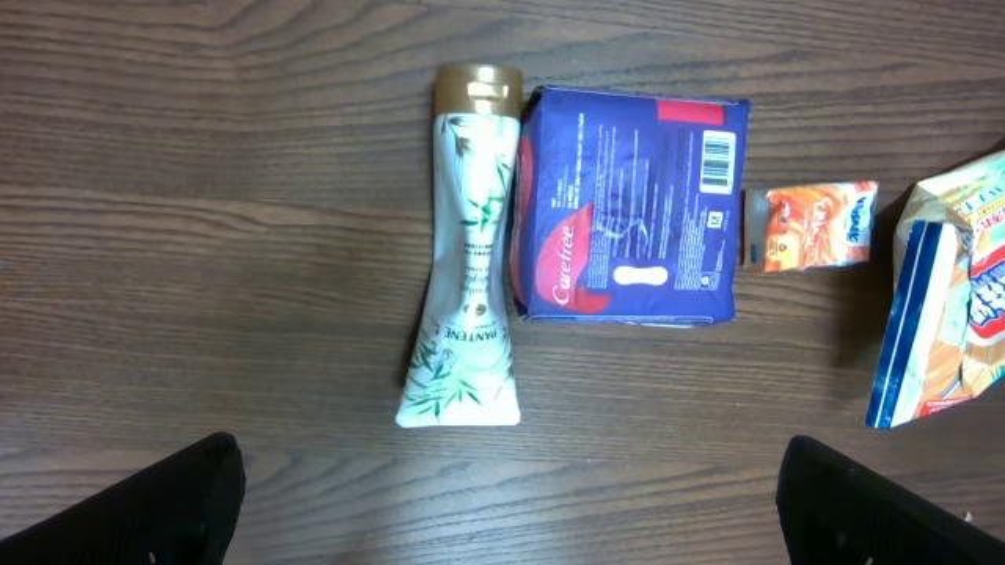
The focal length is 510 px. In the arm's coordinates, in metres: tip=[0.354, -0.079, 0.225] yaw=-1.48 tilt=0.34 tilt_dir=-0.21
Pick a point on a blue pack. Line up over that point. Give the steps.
Blue pack: pixel (625, 220)
Going straight down, the gripper lands at: (465, 302)
Error right in the picture ≈ 0.083 m
Error up in the picture ≈ 0.046 m
Picture right, in the arm's axes = (cos(yaw), sin(yaw)) = (cos(-1.48), sin(-1.48)) = (0.091, -0.996)
Picture up, in the arm's axes = (-sin(yaw), cos(yaw)) = (0.996, 0.091)
Move = error right × picture right + error up × picture up = 0.083 × (0.091, -0.996) + 0.046 × (0.996, 0.091) = (0.053, -0.078) m
New position = tip + move = (0.354, -0.079) + (0.053, -0.078) = (0.407, -0.157) m
Distance to move = √(0.053² + (-0.078)²) = 0.094 m
Lined up already (within 0.02 m)? 0.094 ≥ 0.02, so no
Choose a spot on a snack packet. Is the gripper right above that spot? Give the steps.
Snack packet: pixel (807, 229)
Going straight down, the gripper lands at: (465, 302)
Error right in the picture ≈ 0.207 m
Error up in the picture ≈ 0.041 m
Picture right, in the arm's axes = (cos(yaw), sin(yaw)) = (cos(-1.48), sin(-1.48)) = (0.091, -0.996)
Picture up, in the arm's axes = (-sin(yaw), cos(yaw)) = (0.996, 0.091)
Move = error right × picture right + error up × picture up = 0.207 × (0.091, -0.996) + 0.041 × (0.996, 0.091) = (0.060, -0.202) m
New position = tip + move = (0.354, -0.079) + (0.060, -0.202) = (0.414, -0.281) m
Distance to move = √(0.060² + (-0.202)²) = 0.211 m
Lined up (within 0.02 m)? 0.211 ≥ 0.02, so no
